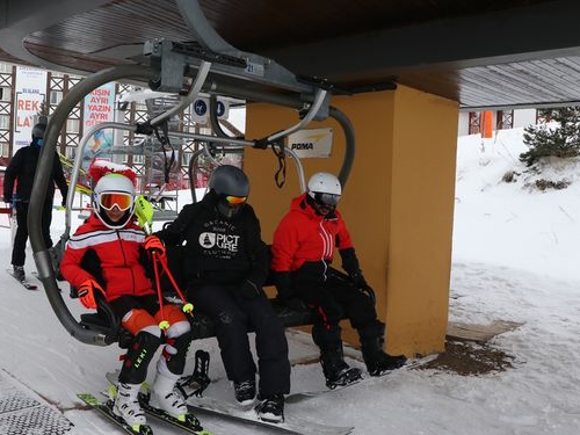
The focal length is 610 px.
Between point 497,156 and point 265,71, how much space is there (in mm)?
17320

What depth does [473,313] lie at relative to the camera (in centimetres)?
695

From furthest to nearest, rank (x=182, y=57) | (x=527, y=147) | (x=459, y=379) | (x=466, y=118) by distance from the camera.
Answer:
(x=466, y=118) > (x=527, y=147) > (x=459, y=379) > (x=182, y=57)

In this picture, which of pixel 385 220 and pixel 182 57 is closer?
pixel 182 57

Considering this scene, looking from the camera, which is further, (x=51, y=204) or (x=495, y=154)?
(x=495, y=154)

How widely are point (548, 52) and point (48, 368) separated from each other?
3672 millimetres

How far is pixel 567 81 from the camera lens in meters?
4.68

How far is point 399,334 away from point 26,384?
9.07ft

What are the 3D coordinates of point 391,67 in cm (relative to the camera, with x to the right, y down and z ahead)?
(69, -101, 414)

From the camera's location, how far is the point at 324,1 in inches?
144

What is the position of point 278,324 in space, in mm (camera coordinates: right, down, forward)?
(-63, 608, 3470)

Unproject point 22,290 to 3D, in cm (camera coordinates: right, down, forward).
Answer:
(-283, 77, 636)

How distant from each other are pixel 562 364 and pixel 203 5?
396 centimetres

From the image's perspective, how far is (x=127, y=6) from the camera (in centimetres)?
372

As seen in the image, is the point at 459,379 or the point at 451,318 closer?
the point at 459,379

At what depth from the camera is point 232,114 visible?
3022 centimetres

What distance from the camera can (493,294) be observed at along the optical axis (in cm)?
841

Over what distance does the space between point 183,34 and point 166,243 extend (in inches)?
64.8

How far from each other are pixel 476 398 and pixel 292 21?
9.19 ft

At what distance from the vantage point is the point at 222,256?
3.72 metres

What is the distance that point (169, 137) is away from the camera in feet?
12.4

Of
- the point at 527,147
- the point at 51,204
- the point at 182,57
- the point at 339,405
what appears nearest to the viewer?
the point at 182,57

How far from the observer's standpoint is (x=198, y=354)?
3.73 meters
